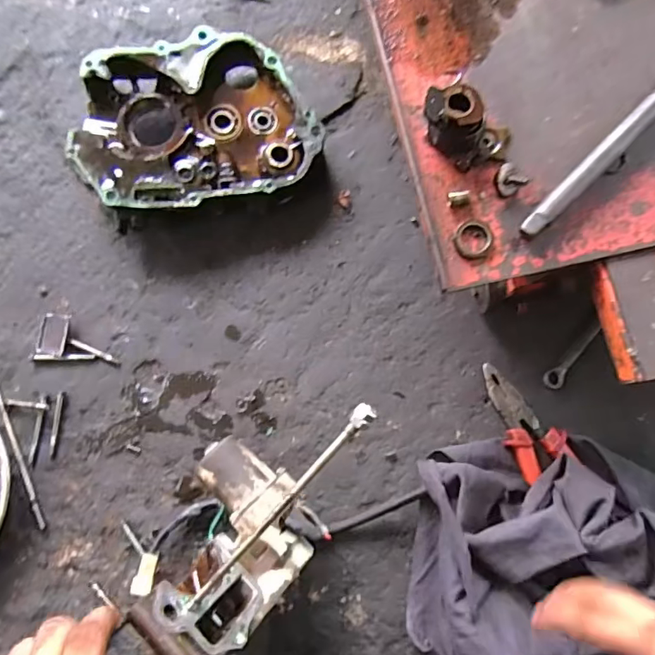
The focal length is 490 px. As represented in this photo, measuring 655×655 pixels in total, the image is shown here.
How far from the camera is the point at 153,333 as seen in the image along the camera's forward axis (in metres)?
0.521

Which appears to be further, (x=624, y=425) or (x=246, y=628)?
(x=624, y=425)

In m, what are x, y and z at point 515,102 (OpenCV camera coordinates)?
(0.137, -0.164, 0.358)

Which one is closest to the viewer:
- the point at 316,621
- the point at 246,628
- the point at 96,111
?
the point at 246,628

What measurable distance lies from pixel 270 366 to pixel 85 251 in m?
0.244

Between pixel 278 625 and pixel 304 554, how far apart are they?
0.343 feet

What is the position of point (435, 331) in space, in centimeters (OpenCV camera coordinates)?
(11.1, 0.4, 50.6)

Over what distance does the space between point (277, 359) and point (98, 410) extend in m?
0.195

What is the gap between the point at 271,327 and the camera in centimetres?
51.1

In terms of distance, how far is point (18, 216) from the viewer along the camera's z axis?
1.818 feet

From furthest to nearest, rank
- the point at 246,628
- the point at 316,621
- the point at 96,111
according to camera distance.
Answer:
the point at 96,111, the point at 316,621, the point at 246,628

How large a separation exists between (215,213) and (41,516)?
1.166 feet

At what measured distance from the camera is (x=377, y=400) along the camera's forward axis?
49.7 cm

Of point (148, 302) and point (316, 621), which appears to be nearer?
point (316, 621)

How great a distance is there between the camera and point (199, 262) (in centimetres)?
52.7

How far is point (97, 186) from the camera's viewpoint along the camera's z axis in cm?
48.2

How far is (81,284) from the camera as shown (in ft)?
1.753

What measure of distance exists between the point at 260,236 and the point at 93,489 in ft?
1.023

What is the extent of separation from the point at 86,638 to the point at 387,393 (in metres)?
0.317

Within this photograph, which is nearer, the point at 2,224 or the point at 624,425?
the point at 624,425

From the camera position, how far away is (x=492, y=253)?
0.344 m

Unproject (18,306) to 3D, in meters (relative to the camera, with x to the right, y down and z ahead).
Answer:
(-0.334, -0.023, 0.532)

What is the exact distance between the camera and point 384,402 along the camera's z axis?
0.496 m
